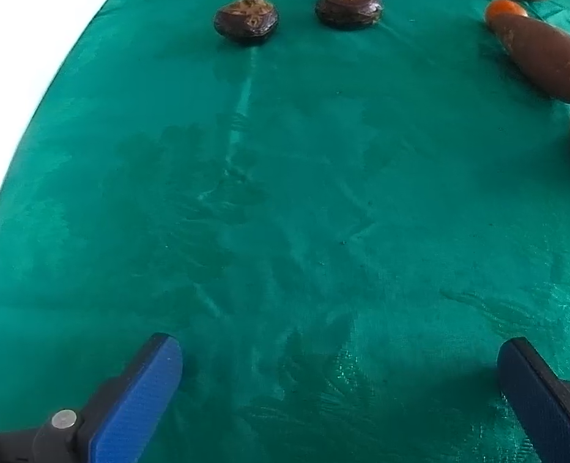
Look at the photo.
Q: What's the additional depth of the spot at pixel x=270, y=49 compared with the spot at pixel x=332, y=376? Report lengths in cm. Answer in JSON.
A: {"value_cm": 10.5}
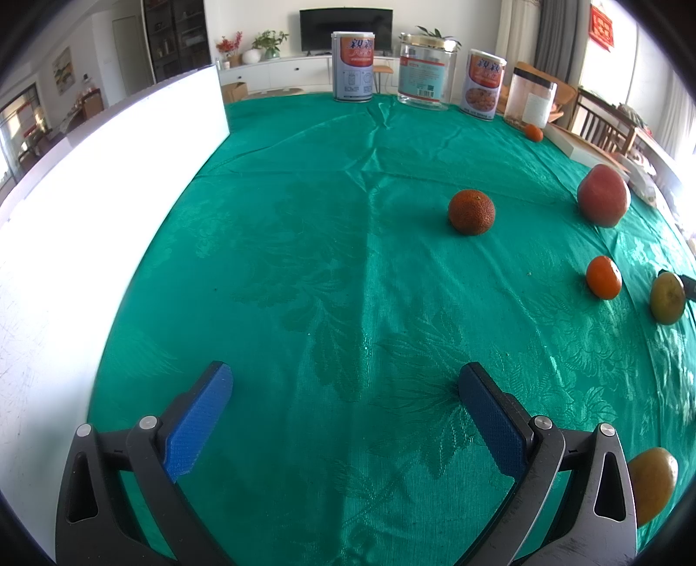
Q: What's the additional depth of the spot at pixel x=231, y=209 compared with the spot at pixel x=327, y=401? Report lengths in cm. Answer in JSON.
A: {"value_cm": 7.3}
